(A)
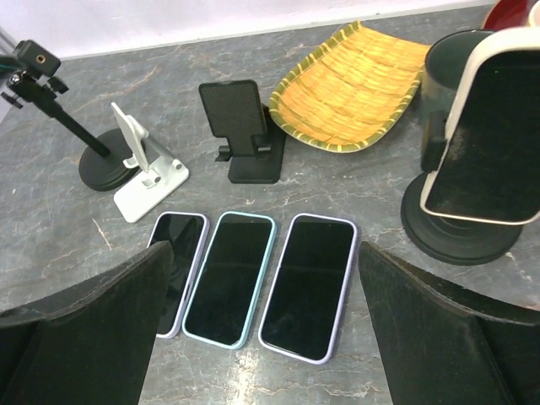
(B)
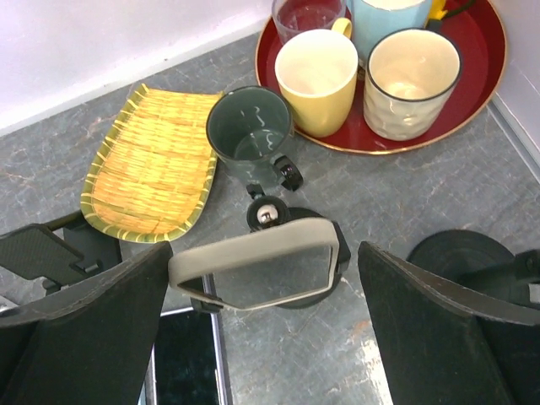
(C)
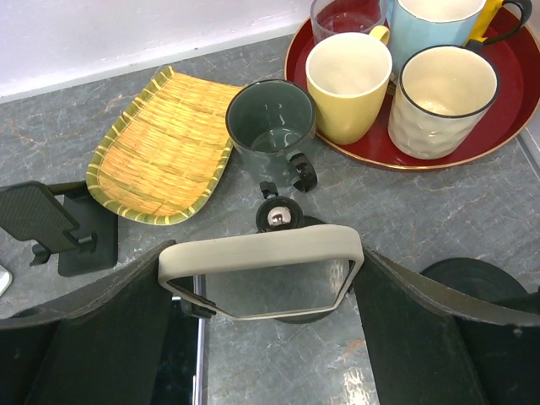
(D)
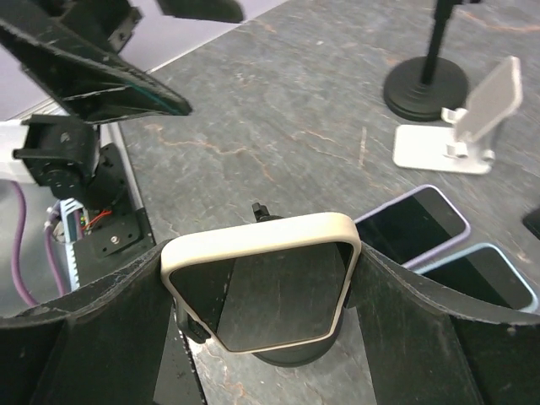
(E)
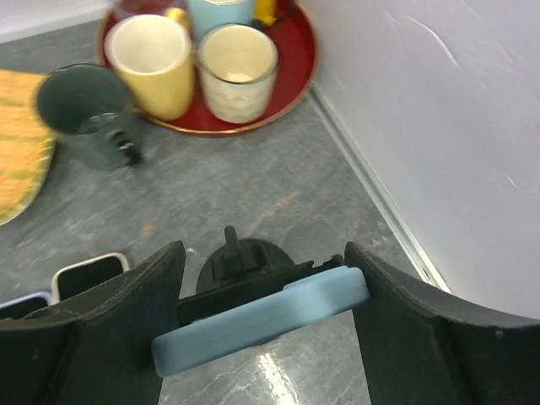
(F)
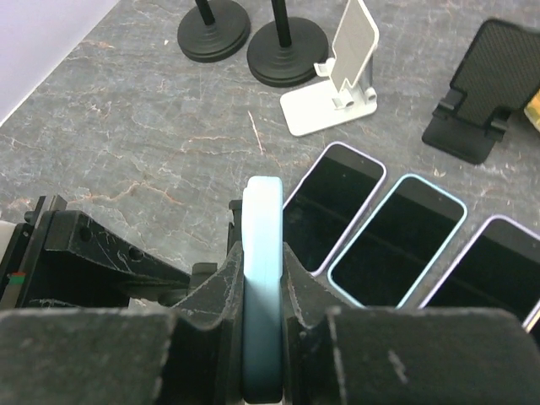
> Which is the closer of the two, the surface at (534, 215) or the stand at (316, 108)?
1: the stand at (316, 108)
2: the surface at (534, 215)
2
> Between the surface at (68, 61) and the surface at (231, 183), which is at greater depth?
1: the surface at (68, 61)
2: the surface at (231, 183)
1
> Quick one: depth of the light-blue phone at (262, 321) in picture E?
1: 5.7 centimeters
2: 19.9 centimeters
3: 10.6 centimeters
3
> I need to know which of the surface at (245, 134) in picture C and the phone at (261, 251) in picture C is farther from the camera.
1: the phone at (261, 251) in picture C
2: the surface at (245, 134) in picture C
2
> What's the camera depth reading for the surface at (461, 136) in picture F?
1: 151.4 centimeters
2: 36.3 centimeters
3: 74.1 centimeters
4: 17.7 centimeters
2
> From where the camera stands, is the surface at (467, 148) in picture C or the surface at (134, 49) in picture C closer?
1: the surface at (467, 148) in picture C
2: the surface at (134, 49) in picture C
1
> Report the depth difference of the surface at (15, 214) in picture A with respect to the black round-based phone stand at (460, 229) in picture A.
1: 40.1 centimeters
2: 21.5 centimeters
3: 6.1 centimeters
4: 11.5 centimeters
2
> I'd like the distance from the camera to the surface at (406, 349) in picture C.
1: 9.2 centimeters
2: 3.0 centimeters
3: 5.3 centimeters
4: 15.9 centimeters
1
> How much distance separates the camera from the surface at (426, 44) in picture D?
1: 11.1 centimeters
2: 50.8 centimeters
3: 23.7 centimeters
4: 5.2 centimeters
2
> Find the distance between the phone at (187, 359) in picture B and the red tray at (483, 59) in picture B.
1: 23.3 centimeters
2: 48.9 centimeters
2
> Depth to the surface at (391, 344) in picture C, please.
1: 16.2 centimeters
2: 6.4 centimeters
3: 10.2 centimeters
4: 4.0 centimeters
3
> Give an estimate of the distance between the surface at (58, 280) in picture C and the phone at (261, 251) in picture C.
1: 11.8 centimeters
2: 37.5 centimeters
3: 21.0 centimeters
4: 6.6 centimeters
2
